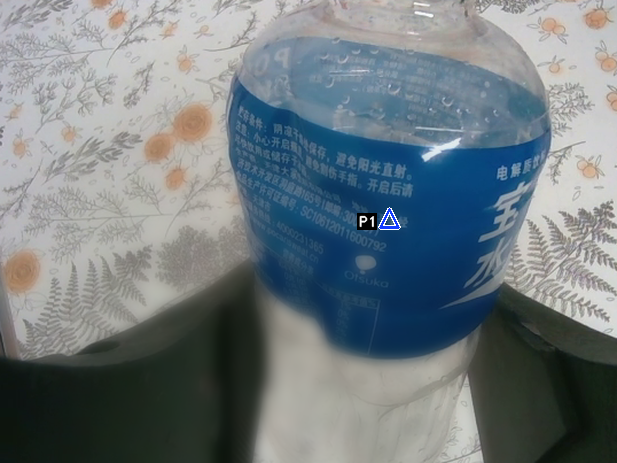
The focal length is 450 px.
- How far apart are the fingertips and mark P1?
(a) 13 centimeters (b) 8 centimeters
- (b)
